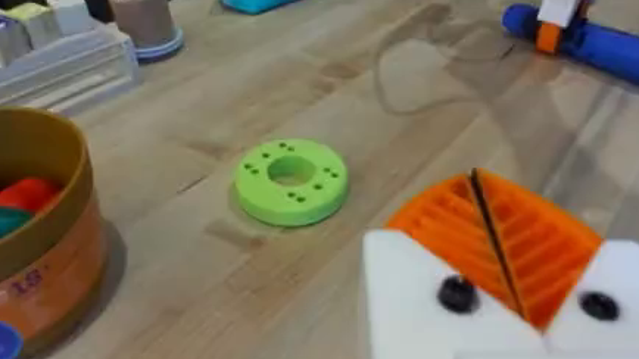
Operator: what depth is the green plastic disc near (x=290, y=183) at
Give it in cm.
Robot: 43.1
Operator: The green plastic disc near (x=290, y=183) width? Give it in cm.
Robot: 8.5
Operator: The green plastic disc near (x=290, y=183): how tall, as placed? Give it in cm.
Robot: 2.0
